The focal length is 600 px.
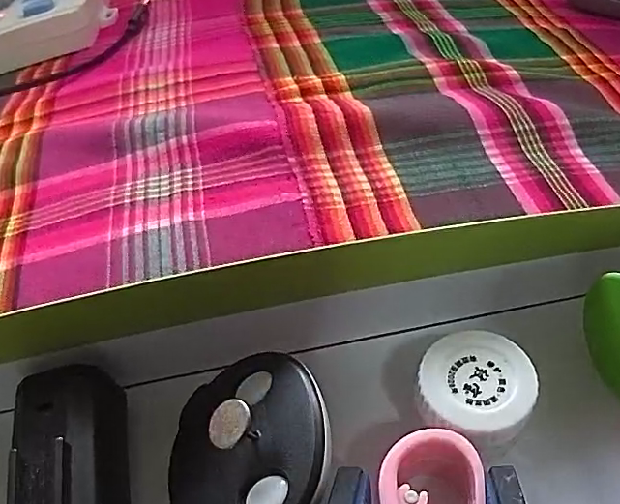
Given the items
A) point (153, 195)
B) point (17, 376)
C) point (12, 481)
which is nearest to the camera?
point (12, 481)

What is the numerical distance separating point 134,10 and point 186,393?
0.849 feet

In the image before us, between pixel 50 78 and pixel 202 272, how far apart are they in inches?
7.69

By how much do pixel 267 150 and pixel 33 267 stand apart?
8.9 centimetres

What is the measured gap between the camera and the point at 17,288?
6.87 inches

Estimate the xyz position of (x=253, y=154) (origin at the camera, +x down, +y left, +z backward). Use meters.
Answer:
(-0.035, 0.020, -0.210)

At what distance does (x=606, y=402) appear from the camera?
0.133 metres

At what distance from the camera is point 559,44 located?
0.903 feet

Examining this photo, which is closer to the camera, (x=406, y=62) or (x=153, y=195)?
(x=153, y=195)

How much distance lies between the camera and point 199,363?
14.4 cm

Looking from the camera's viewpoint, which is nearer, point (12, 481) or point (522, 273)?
point (12, 481)

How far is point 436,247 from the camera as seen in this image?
0.133 meters

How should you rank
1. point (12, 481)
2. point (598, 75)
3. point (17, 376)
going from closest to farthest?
point (12, 481) < point (17, 376) < point (598, 75)

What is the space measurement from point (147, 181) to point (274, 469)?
0.129 metres

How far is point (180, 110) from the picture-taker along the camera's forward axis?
0.767ft

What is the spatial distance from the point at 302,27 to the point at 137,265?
0.168 m

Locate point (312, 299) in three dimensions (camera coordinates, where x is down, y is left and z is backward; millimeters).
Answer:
(11, -1, -137)

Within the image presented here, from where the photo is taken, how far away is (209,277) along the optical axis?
12.7cm

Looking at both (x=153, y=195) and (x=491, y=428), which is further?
(x=153, y=195)

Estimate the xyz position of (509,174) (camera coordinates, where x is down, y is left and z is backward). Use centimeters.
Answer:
(-2.8, -6.8, -19.8)

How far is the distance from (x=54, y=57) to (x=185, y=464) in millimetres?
256

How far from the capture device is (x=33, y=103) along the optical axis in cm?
25.2

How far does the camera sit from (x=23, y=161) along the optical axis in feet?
0.713
